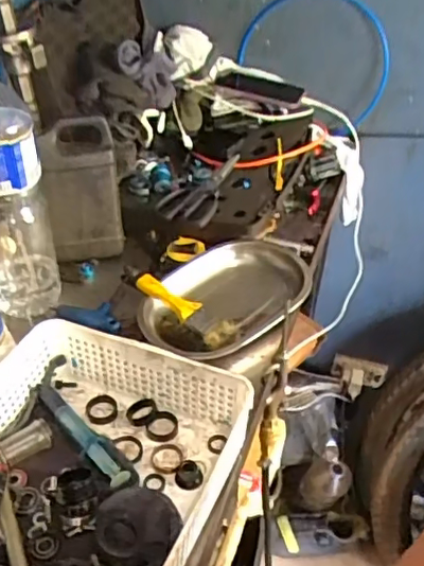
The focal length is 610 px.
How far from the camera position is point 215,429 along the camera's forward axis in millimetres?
614

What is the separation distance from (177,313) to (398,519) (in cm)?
75.1

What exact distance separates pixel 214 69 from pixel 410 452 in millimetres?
774

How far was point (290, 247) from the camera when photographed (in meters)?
0.839

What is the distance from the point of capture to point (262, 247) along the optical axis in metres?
0.818

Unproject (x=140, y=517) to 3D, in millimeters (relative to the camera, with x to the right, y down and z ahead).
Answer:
(-64, 211, 524)

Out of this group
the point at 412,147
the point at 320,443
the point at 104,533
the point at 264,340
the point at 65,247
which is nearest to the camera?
the point at 104,533

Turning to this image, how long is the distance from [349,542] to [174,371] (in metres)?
0.958

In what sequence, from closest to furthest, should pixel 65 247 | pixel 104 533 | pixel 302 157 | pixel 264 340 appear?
pixel 104 533, pixel 264 340, pixel 65 247, pixel 302 157

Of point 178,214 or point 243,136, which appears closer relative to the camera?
point 178,214

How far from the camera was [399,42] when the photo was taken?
3.252 ft

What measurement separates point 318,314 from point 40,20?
0.736 meters

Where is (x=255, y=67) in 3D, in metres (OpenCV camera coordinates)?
(0.074, -0.377, 1.125)

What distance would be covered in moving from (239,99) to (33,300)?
504 mm

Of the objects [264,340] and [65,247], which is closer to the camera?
[264,340]

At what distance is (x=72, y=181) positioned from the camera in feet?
2.587

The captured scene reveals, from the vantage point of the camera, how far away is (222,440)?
600mm

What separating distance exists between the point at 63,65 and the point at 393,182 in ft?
2.036

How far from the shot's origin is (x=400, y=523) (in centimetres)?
120.1

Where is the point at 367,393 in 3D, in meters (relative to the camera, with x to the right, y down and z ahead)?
(0.361, 0.263, 1.442)

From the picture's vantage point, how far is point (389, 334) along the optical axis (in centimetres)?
135.9

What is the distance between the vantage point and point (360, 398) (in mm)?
1453

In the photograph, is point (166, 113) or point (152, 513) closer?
point (152, 513)
